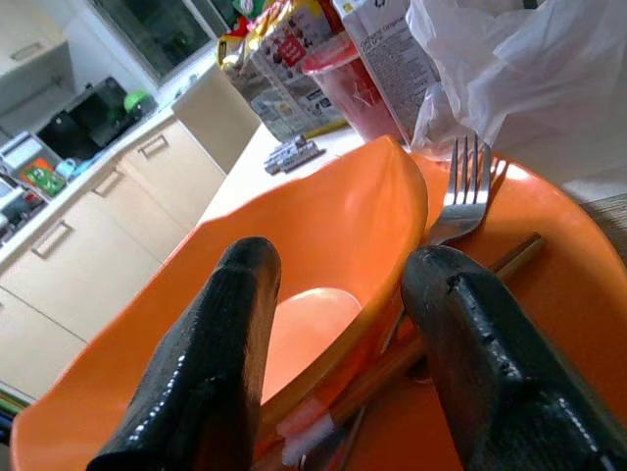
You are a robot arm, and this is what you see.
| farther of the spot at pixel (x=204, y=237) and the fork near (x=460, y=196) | the spot at pixel (x=204, y=237) |
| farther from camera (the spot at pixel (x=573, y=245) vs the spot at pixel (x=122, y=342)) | the spot at pixel (x=122, y=342) |
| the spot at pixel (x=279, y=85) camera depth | 41.6 cm |
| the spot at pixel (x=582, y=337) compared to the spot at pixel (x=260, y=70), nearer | the spot at pixel (x=582, y=337) |
